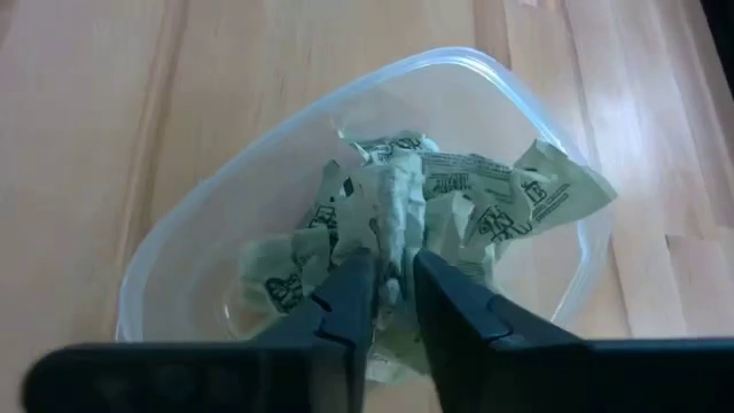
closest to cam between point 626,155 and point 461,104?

The closer one is point 461,104.

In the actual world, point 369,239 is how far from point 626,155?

It's about 18.0 cm.

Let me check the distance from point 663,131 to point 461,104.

The distance is about 16.0 cm.

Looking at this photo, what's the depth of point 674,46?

Around 25.5 cm.

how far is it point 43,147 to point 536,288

Estimated: 19.8 cm.

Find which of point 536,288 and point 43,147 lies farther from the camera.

Point 536,288 is deeper.

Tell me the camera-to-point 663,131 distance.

I'd estimate 22.4 cm.

